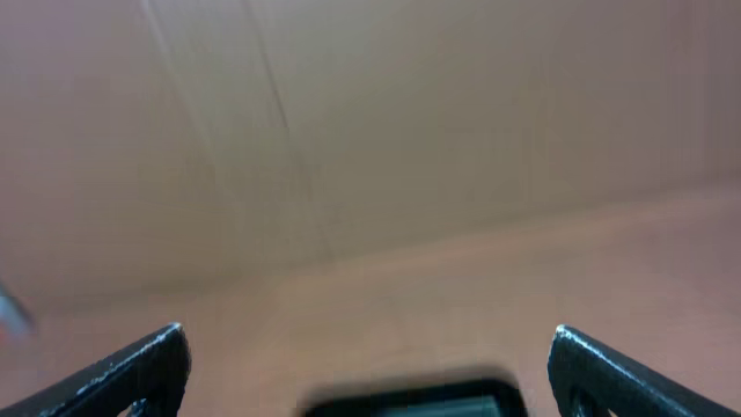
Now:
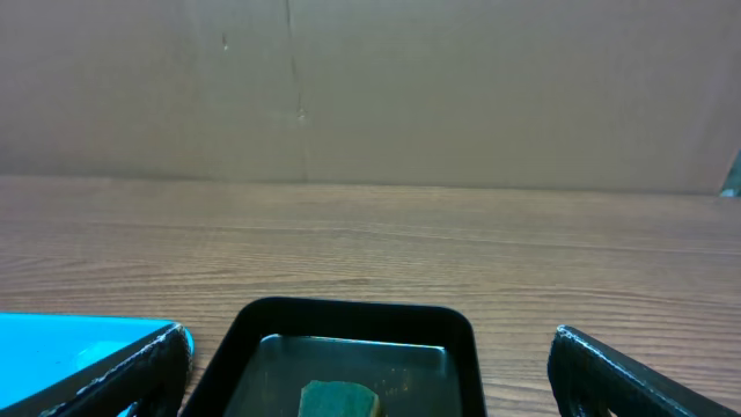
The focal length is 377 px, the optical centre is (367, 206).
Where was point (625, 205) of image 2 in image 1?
[650, 209]
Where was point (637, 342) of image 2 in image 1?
[698, 358]
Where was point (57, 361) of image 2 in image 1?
out of view
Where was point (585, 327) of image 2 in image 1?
[637, 352]
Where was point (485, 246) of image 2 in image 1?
[518, 287]
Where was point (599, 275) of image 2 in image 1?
[639, 291]
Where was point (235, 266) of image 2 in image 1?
[285, 364]
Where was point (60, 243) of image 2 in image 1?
hidden
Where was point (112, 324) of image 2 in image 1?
out of view
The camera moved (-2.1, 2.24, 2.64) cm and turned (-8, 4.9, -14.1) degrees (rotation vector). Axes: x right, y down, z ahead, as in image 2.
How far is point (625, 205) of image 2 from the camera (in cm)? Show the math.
Match in image 1: (650, 209)
Lens distortion: small
Corrected for the turn = (650, 209) rotated by (8, -4.9, 14.1) degrees = (600, 219)
Disparity in x = 600 - 625 = -25 px
Pixels from centre = 600 - 367 = 233 px
Depth = (focal length · move right - pixels from centre · move ahead) / disparity = (377 · (-2.1) - 233 · 2.64) / (-25) = (-791.7 - 615.12) / (-25) = -1406.82 / (-25) = 56.3 cm
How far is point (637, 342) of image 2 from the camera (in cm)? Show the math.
Match in image 1: (698, 358)
Lens distortion: small
Corrected for the turn = (698, 358) rotated by (8, -4.9, 14.1) degrees = (595, 355)
Disparity in x = 595 - 637 = -42 px
Pixels from centre = 595 - 367 = 228 px
Depth = (focal length · move right - pixels from centre · move ahead) / disparity = (377 · (-2.1) - 228 · 2.64) / (-42) = (-791.7 - 601.92) / (-42) = -1393.62 / (-42) = 33.2 cm
